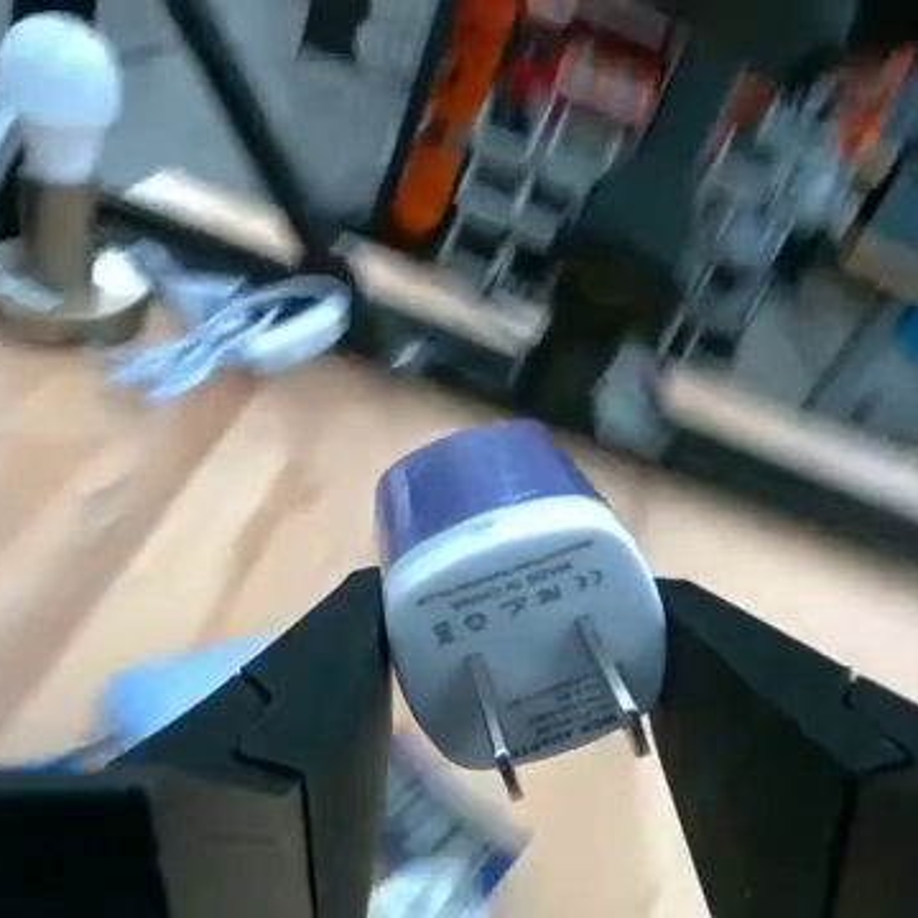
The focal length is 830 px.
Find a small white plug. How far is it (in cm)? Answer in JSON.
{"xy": [524, 603], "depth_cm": 8.4}
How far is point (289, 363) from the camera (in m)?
0.49
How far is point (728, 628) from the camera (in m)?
0.09
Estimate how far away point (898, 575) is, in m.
0.56
